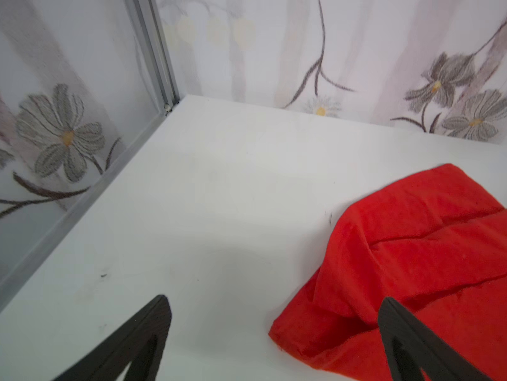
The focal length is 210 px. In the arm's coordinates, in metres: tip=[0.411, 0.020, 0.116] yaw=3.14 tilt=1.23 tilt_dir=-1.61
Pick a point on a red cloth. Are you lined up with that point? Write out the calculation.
Red cloth: at (439, 264)
Spot straight below the gripper: (257, 351)
Offset right in the image ≈ 0.194 m
Offset up in the image ≈ 0.072 m
Image right, in the arm's axes = (cos(yaw), sin(yaw)) = (cos(3.14), sin(3.14)) = (-1.000, 0.002)
Image up, in the arm's axes = (-sin(yaw), cos(yaw)) = (-0.002, -1.000)
Move = offset right * image right + offset up * image up = 0.194 * (-1.000, 0.002) + 0.072 * (-0.002, -1.000) = (-0.194, -0.072) m
New position = tip + move = (0.411, 0.020) + (-0.194, -0.072) = (0.217, -0.052) m
Length of the move = sqrt((-0.194)^2 + (-0.072)^2) = 0.207 m
Lined up (within 0.02 m)? 0.207 >= 0.02, so no
